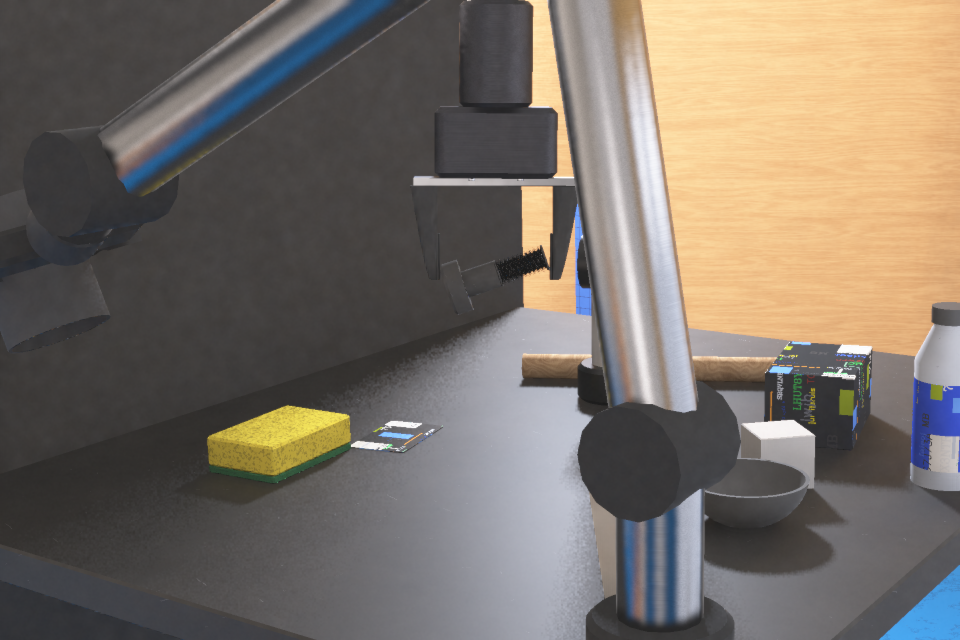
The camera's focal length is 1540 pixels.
the box at <821, 391> observed depth:
4.3ft
the bolt at <487, 277> observed depth:
3.6ft
point <633, 69> observed depth:
2.7ft
point <434, 366> observed depth:
5.4ft
